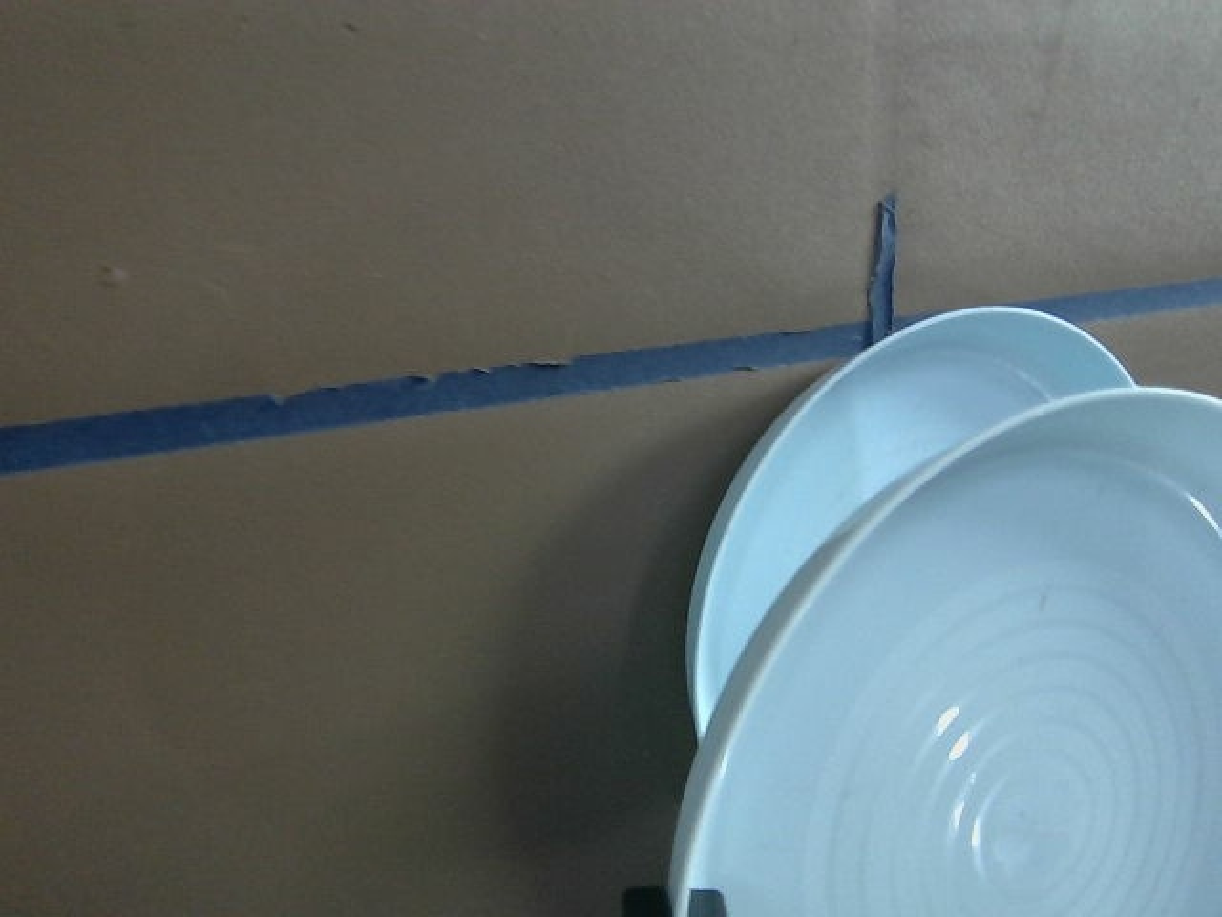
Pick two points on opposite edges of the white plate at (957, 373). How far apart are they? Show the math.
True span ≈ 13.4 cm
Edges: (690, 614), (1053, 319)
Span in pixels = √((1053 − 690)² + (614 − 319)²) = 468 px
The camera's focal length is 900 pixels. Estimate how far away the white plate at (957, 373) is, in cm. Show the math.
Depth = focal length × true span ÷ span in pixels = 900 × 13.4 ÷ 468 = 25.8 cm
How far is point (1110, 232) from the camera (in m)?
0.287
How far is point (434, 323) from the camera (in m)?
0.205
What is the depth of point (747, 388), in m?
0.242
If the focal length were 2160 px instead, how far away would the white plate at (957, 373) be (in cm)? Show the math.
Depth = focal length × true span ÷ span in pixels = 2160 × 13.4 ÷ 468 = 61.8 cm
